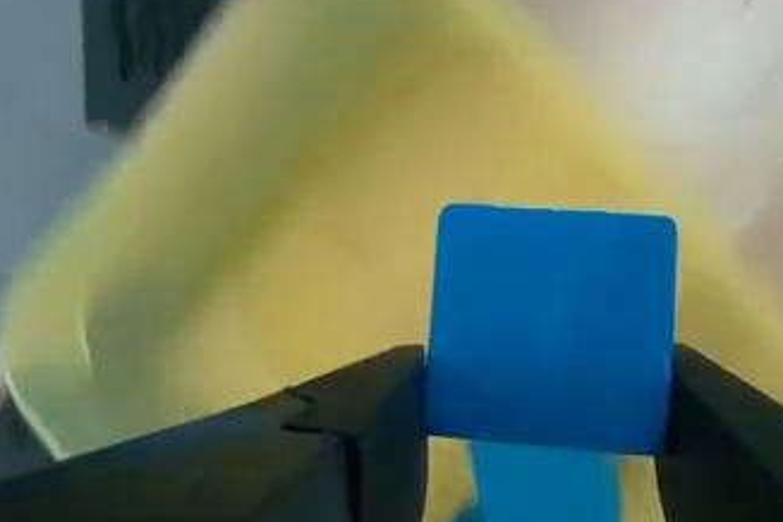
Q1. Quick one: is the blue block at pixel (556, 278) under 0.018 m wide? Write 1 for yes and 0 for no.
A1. 0

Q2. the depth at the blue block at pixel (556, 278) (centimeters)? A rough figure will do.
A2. 10

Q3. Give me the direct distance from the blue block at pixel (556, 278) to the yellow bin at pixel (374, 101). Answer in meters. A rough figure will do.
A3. 0.12

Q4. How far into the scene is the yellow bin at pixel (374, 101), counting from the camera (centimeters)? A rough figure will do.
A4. 20

